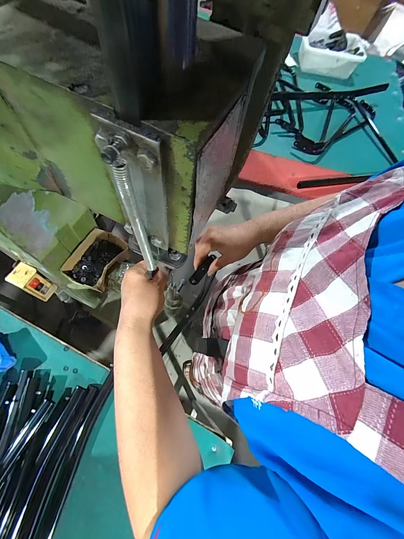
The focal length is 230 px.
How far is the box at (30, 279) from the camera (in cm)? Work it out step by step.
Edge pixels: (11, 270), (55, 293)
Physical size ≈ 11.8 cm
Size in pixels = √((55 - 11)² + (293 - 270)²) = 50 px
Distance = focal length × physical size / size in pixels = 230 × 11.8 / 50 = 54.3 cm
